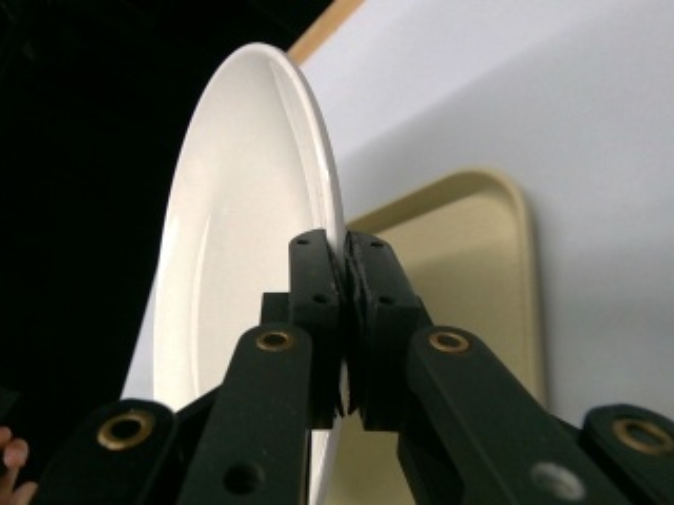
[request] Point (137, 432) or point (649, 104): which one is farther away from the camera?
[reply] point (649, 104)
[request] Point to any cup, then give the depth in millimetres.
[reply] not in view
[request] Point to a plate, then give the depth in millimetres.
[reply] (239, 240), 219 mm
